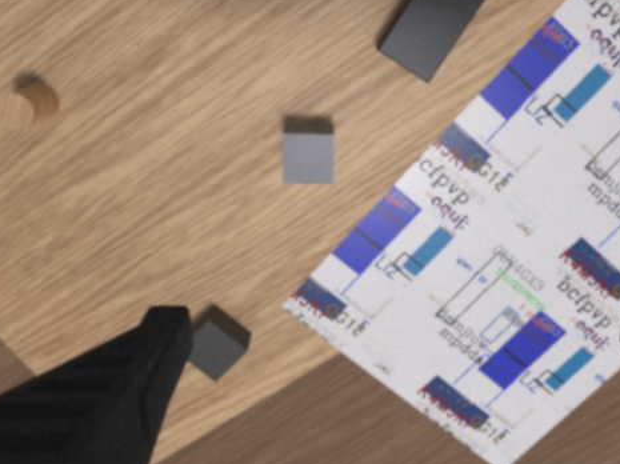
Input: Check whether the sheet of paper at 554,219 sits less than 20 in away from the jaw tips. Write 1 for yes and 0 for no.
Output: 1
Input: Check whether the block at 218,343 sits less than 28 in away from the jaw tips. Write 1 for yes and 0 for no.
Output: 1
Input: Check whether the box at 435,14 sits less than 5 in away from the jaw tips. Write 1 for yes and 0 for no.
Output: 0
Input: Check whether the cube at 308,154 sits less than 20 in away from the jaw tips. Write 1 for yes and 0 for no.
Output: 1
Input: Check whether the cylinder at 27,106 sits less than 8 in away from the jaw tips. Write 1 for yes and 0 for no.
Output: 0
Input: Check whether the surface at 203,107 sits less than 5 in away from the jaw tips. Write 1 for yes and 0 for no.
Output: 0
